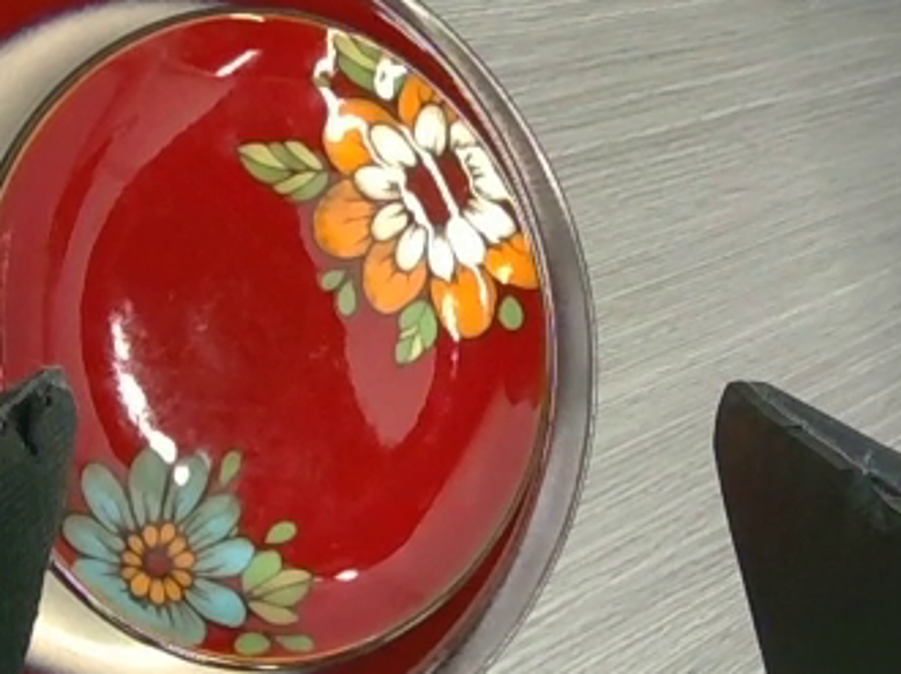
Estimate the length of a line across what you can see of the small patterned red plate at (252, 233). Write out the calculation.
Actual span ≈ 15.8 cm
Edges: (126, 42), (405, 629)
Apparent span = √((405 − 126)² + (629 − 42)²) = 650 px
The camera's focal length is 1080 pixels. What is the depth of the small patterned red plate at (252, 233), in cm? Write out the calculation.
Depth = focal length × actual span / apparent span = 1080 × 15.8 / 650 = 26.3 cm
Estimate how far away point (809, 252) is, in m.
0.438
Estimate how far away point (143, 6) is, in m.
0.261
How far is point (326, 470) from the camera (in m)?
0.268
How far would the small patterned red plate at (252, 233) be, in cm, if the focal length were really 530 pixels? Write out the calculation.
Depth = focal length × actual span / apparent span = 530 × 15.8 / 650 = 12.9 cm
